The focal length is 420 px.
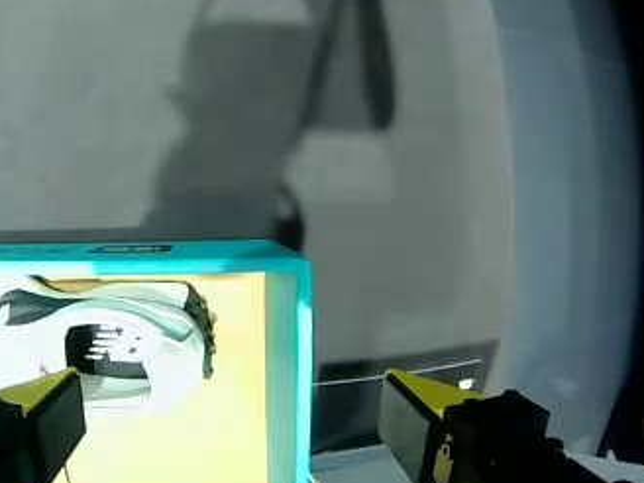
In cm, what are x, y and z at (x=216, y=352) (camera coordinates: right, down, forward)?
(-9.2, 10.1, 35.7)

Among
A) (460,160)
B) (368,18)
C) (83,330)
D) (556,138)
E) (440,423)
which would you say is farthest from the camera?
(556,138)

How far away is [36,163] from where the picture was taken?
0.301m

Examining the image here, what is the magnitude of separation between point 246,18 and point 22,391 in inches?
14.17

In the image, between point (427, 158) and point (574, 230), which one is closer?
point (427, 158)

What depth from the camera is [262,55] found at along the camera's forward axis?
0.347 meters

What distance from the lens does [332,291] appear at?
38.2cm

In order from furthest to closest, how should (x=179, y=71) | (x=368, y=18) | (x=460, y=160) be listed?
(x=460, y=160) → (x=368, y=18) → (x=179, y=71)

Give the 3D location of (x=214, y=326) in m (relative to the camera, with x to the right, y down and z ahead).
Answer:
(-0.093, 0.077, 0.355)

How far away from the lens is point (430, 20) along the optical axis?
1.278 feet

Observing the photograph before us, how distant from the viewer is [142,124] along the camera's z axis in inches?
12.80

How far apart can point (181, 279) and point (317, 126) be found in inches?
7.17

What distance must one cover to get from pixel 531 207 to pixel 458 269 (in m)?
0.206

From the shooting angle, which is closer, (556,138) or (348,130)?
(348,130)

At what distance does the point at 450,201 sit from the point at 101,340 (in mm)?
346

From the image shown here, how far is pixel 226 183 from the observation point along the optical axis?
34.9 centimetres

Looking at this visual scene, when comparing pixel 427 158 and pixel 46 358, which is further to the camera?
pixel 427 158

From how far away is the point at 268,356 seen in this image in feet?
1.147

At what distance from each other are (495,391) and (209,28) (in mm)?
501

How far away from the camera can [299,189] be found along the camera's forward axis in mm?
366

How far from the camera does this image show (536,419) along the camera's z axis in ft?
0.242

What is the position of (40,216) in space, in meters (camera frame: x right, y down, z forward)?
(-0.247, -0.021, 0.306)

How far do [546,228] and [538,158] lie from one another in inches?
3.96
